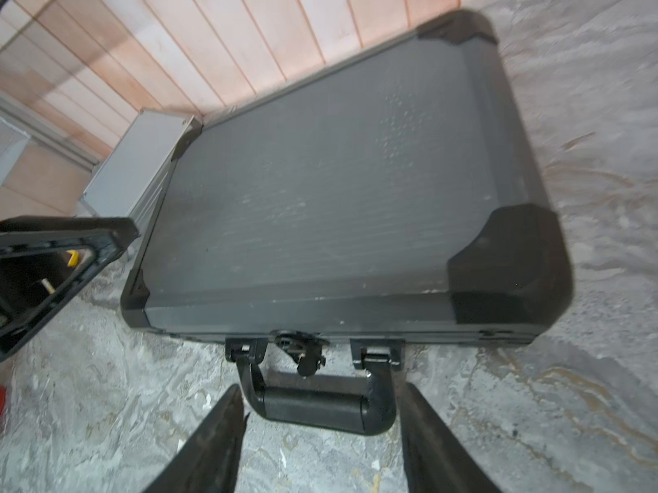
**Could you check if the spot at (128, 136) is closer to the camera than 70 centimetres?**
Yes

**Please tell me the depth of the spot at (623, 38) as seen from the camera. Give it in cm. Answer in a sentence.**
The spot at (623, 38) has a depth from the camera of 24.5 centimetres.

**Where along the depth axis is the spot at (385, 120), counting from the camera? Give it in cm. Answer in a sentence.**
From where the picture was taken, the spot at (385, 120) is about 19.2 centimetres away.

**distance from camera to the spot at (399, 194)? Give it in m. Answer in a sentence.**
The camera sees the spot at (399, 194) at a depth of 0.165 metres.

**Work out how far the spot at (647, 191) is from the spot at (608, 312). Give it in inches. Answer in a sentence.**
From the spot at (647, 191) to the spot at (608, 312) it is 3.5 inches.

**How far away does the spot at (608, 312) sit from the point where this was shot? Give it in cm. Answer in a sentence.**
Along the camera's viewing axis, the spot at (608, 312) is 18.6 centimetres out.

